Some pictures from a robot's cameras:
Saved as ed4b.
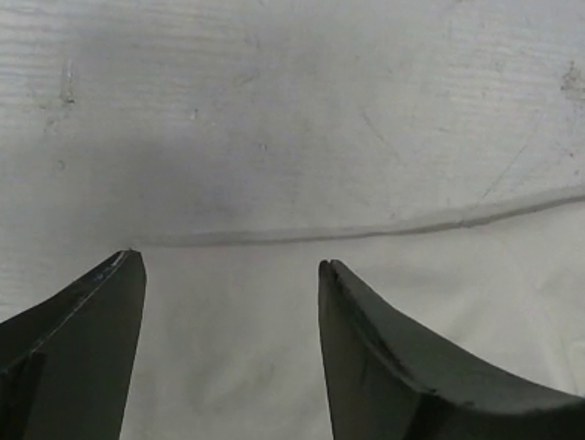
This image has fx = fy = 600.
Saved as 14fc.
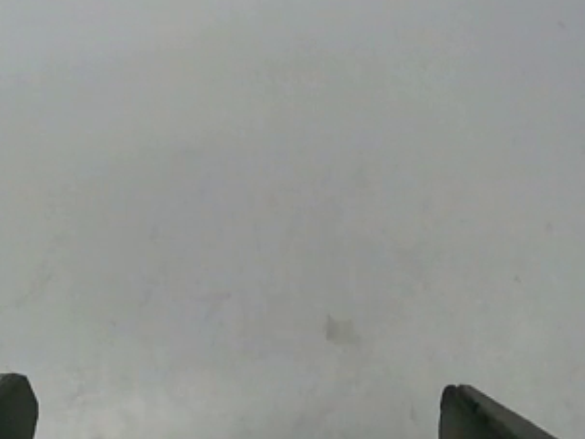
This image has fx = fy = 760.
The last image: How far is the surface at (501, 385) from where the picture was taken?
39.8 centimetres.
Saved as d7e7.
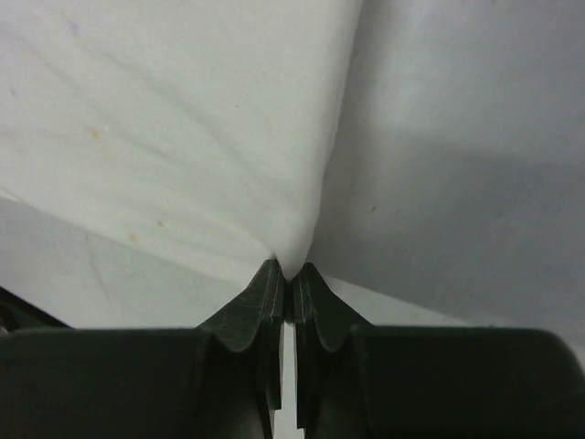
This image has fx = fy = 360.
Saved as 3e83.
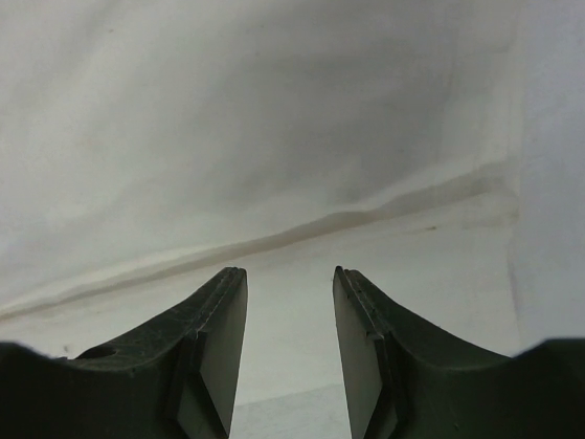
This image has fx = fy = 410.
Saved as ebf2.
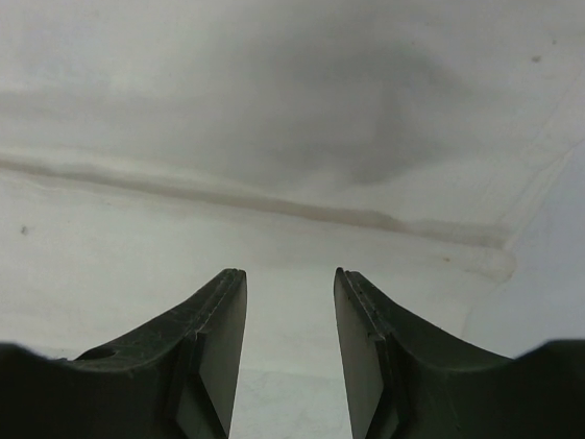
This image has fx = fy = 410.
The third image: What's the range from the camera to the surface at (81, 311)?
29.2 centimetres.
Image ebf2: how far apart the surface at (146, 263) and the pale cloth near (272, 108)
9.6 centimetres.
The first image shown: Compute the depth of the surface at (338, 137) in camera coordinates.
21.7 centimetres.
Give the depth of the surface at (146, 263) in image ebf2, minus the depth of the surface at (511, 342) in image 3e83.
-4.8 centimetres.
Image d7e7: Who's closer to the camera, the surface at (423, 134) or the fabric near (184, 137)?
The surface at (423, 134).
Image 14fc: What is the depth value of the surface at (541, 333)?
41.3 centimetres.
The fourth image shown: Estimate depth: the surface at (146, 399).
5.1 centimetres.
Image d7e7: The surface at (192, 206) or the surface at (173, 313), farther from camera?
The surface at (173, 313).
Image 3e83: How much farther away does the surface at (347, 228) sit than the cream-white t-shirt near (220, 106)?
3.5 centimetres.
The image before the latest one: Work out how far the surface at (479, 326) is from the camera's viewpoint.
23.3 centimetres.
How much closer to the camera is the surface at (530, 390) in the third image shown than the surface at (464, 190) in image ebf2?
16.3 centimetres.
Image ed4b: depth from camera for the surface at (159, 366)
21.7 centimetres.
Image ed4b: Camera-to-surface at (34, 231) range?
19.2 centimetres.
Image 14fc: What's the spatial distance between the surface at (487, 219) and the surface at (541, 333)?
6.9 centimetres.
